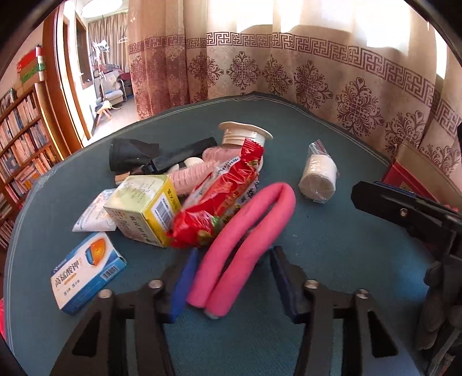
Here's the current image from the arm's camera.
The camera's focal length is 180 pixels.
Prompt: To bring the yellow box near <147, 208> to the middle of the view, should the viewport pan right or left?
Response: left

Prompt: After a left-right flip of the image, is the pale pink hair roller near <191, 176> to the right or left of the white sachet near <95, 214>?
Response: left

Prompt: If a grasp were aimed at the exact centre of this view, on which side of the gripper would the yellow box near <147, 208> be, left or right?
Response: left

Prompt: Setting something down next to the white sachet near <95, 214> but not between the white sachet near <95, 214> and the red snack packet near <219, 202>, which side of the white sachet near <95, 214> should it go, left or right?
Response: left

